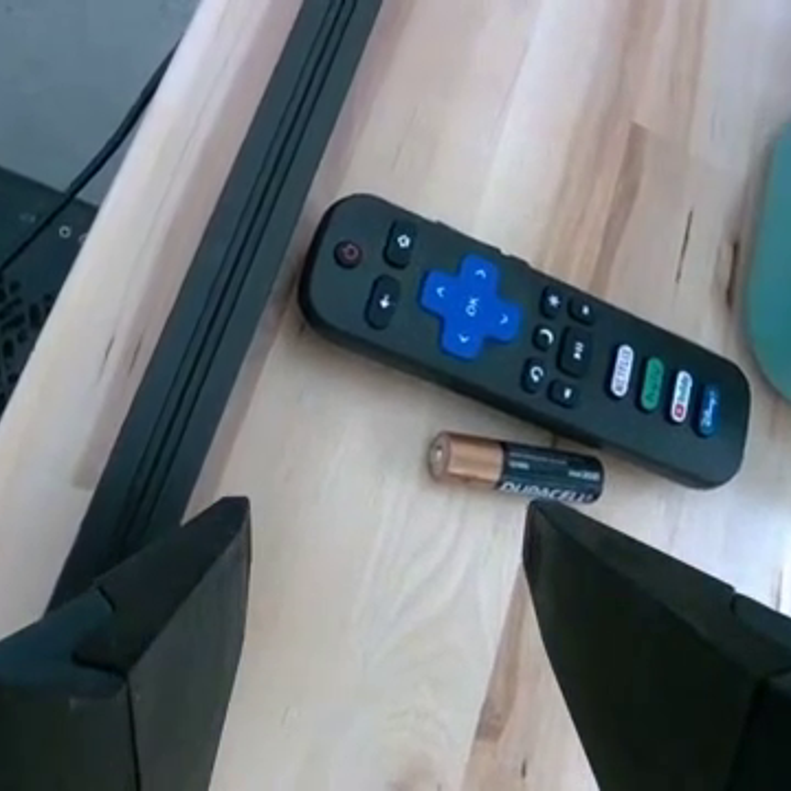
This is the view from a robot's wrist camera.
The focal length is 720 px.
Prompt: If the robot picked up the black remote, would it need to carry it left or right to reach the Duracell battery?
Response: right

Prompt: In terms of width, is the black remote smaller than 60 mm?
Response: yes

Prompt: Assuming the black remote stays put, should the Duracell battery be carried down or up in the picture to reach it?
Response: up

